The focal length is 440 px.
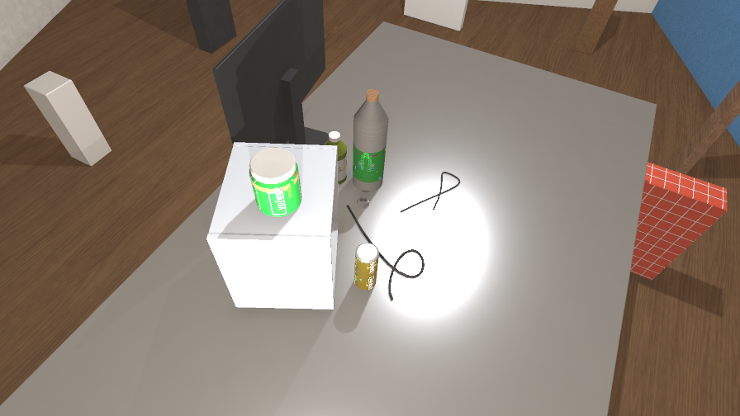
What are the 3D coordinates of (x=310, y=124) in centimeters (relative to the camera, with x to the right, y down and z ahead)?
(-19.5, -27.2, 143.8)

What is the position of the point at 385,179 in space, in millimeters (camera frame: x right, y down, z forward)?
(45, -84, 1300)

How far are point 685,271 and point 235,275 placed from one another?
87.49 inches

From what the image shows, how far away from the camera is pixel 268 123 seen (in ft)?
3.706

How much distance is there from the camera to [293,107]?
3.886 ft

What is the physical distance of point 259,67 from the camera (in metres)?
1.005

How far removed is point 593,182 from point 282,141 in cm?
95.0

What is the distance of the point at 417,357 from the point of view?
3.190ft

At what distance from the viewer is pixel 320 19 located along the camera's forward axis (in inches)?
49.28

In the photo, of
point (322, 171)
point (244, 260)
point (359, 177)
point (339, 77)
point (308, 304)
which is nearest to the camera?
point (244, 260)

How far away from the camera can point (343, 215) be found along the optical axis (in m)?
1.209

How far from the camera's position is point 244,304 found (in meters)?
1.016

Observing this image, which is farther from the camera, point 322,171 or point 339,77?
point 339,77

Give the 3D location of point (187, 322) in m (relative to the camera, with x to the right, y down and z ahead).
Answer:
(-0.412, 0.259, 1.001)

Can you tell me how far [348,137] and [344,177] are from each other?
189 millimetres

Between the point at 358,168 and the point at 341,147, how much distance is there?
7.3 cm

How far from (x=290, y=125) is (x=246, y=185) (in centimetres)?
38.6

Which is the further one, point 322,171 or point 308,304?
point 308,304

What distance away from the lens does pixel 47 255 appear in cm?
207.5

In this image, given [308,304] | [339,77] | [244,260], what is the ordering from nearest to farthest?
[244,260] → [308,304] → [339,77]

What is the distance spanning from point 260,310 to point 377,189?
47.2cm

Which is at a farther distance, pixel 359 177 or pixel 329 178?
pixel 359 177

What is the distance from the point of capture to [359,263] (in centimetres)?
98.0
